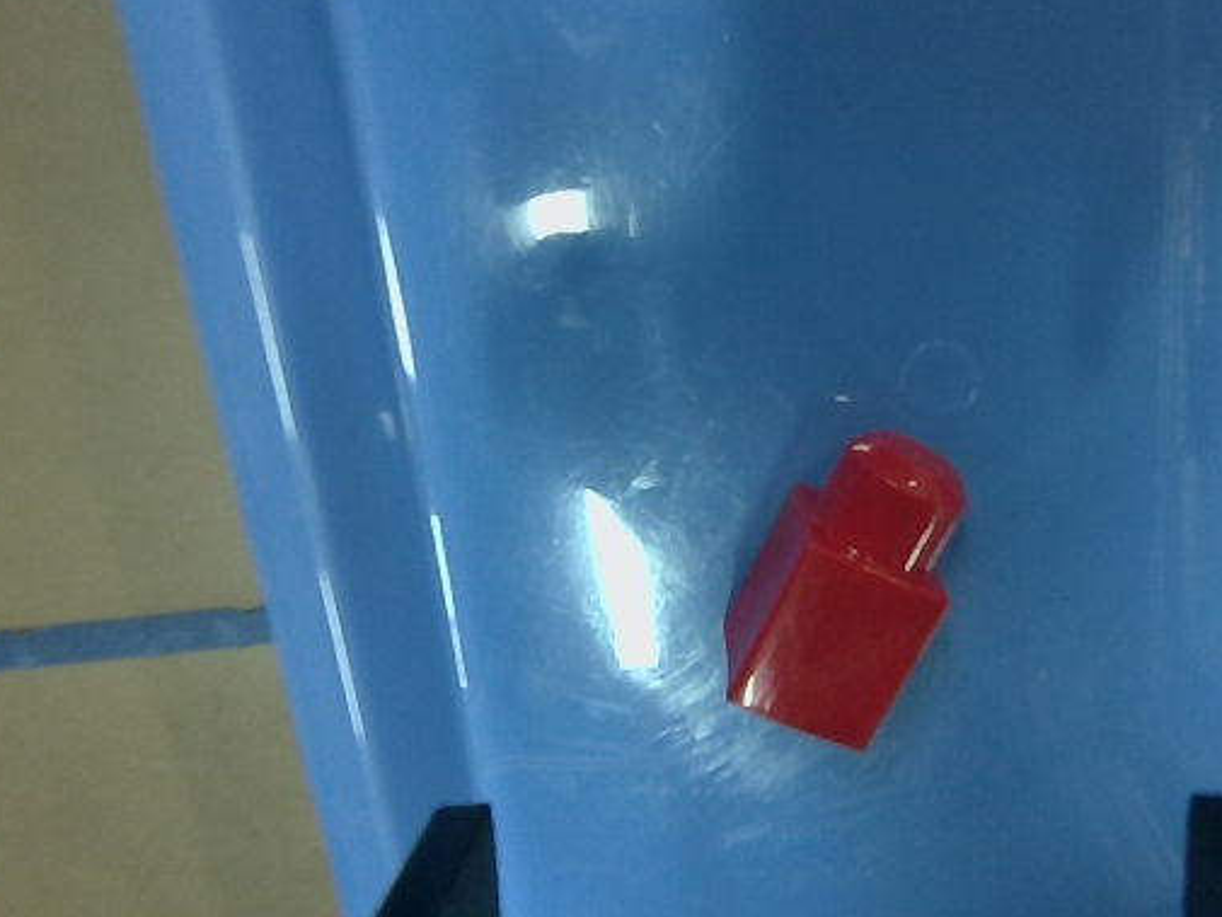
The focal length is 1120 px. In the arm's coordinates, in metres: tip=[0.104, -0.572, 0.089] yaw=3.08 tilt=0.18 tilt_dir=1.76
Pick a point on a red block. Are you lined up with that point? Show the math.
Red block: pixel (833, 620)
Where the gripper would land: (801, 647)
Error right in the picture ~ 0.007 m
Error up in the picture ~ 0.005 m
Picture right, in the arm's axes = (cos(yaw), sin(yaw)) = (cos(3.08), sin(3.08)) = (-0.998, 0.062)
Picture up, in the arm's axes = (-sin(yaw), cos(yaw)) = (-0.062, -0.998)
Move = error right * picture right + error up * picture up = 0.007 * (-0.998, 0.062) + 0.005 * (-0.062, -0.998) = (-0.007, -0.005) m
New position = tip + move = (0.104, -0.572) + (-0.007, -0.005) = (0.097, -0.577) m
Length of the move = sqrt((-0.007)**2 + (-0.005)**2) = 0.009 m
Lined up (within 0.02 m)? 0.009 < 0.02, so yes
